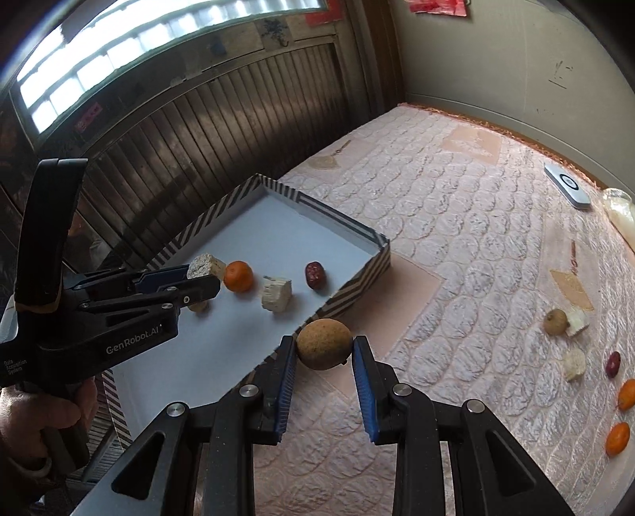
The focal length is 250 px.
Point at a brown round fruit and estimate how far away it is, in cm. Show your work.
Location: (325, 343)
Edge pixels: (297, 344), (352, 344)
Apparent size = 352 − 297 = 55 px
Real size ≈ 2.6 cm
Depth = focal length × real size / apparent size = 250 × 2.6 / 55 = 11.8 cm
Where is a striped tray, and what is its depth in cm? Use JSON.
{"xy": [258, 187], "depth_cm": 32.7}
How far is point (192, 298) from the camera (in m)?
0.16
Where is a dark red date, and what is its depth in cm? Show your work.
Location: (314, 273)
Edge pixels: (312, 262), (318, 289)
Apparent size = √((318 − 312)² + (289 − 262)²) = 28 px
Real size ≈ 2.6 cm
Depth = focal length × real size / apparent size = 250 × 2.6 / 28 = 23.2 cm
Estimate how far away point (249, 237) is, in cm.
29.3
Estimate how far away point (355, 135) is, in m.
0.40
